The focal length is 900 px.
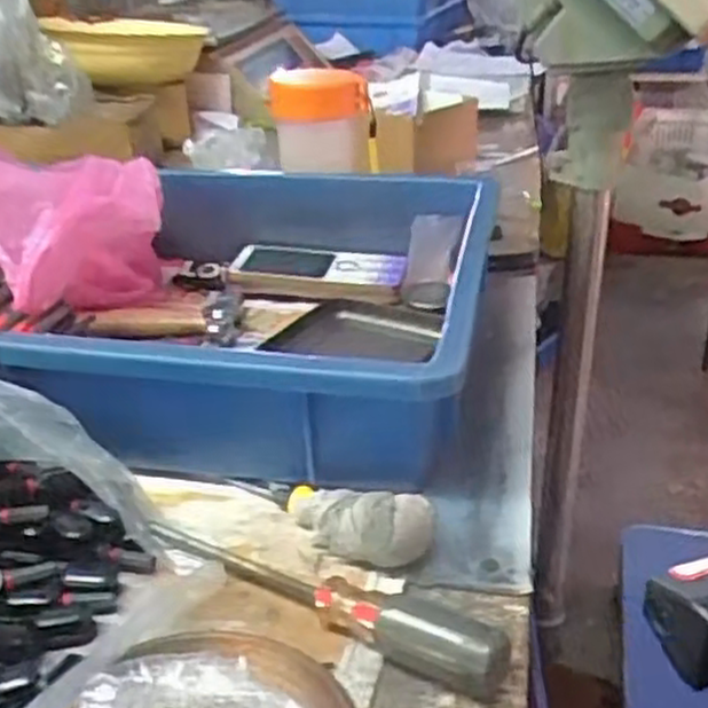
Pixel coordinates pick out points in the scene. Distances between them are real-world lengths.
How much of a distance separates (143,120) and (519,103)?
1.680 feet

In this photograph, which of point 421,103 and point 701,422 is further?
point 701,422

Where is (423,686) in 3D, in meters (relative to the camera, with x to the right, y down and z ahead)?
(0.026, 0.124, 0.334)

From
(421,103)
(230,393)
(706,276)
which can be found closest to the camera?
(230,393)

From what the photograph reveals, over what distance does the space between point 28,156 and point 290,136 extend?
11.14 inches

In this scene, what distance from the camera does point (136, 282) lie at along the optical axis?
2.023 ft

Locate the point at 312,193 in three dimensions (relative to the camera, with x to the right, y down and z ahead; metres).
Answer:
(-0.029, -0.113, 0.634)

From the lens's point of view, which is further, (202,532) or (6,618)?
(202,532)

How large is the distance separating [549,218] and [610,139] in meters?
0.100

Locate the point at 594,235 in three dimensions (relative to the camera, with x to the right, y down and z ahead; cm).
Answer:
(22.5, -11.1, 83.4)

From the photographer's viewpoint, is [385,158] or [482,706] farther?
[385,158]

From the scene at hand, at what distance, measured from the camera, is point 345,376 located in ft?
1.269

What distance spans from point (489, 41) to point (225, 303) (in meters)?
1.221

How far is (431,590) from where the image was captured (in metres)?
0.379

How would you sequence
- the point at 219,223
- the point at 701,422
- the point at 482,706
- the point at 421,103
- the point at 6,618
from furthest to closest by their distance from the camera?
the point at 701,422 > the point at 421,103 > the point at 219,223 > the point at 6,618 > the point at 482,706

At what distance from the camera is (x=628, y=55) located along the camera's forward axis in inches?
27.87

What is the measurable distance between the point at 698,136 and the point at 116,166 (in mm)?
2179

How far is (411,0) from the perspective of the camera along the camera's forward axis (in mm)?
1503

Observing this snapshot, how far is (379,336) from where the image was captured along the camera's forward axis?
0.575 meters

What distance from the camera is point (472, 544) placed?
15.58 inches

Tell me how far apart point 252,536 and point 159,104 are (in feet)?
2.161

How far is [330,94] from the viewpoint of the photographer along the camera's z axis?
67.9 centimetres

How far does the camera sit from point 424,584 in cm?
38.1
